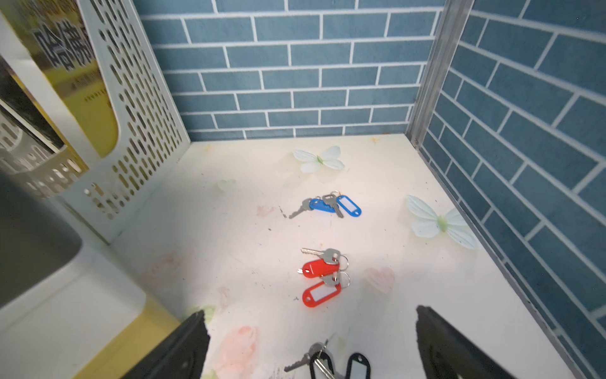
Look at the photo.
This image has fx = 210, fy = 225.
Estimate the distance from the fingertips to the blue tag @ 344,200. -> I estimate 28.1 centimetres.
